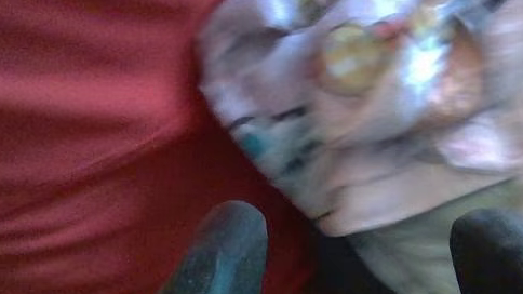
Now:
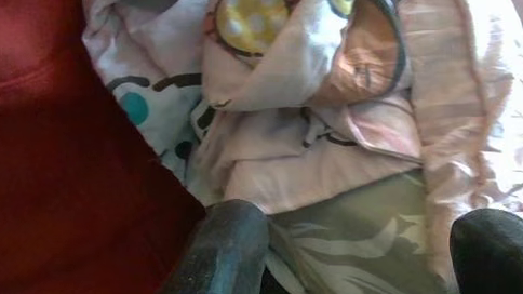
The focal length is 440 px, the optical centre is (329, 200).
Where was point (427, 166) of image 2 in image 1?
[513, 180]
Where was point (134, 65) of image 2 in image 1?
[246, 106]
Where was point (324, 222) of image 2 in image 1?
[419, 230]
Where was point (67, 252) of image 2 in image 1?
hidden
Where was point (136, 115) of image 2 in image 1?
[251, 152]
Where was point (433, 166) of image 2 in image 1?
[520, 181]
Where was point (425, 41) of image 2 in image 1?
[510, 60]
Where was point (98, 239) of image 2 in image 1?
hidden
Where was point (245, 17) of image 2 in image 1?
[341, 61]
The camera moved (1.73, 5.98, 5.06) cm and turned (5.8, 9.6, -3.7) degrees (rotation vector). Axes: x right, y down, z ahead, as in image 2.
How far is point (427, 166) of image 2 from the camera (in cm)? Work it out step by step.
Same point in image 1: (513, 180)
Lens distortion: small
Without the rotation = (513, 180) rotated by (-5.8, -9.6, 3.7) degrees = (431, 234)
Disparity in y = 234 − 166 = 68 px
Pixels from centre = 234 − 200 = 34 px
Depth = (focal length × move down − pixels from centre × move ahead) ÷ disparity = (440 × 5.98 − 34 × 5.06) ÷ 68 = (2631.2 − 172.04) ÷ 68 = 2459.16 ÷ 68 = 36.2 cm
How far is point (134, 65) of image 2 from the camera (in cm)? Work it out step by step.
Same point in image 1: (246, 106)
Lens distortion: small
Without the rotation = (246, 106) rotated by (-5.8, -9.6, 3.7) degrees = (174, 141)
Disparity in y = 141 − 65 = 76 px
Pixels from centre = 141 − 200 = -59 px
Depth = (focal length × move down − pixels from centre × move ahead) ÷ disparity = (440 × 5.98 − (-59) × 5.06) ÷ 76 = (2631.2 − (-298.54)) ÷ 76 = 2929.74 ÷ 76 = 38.5 cm
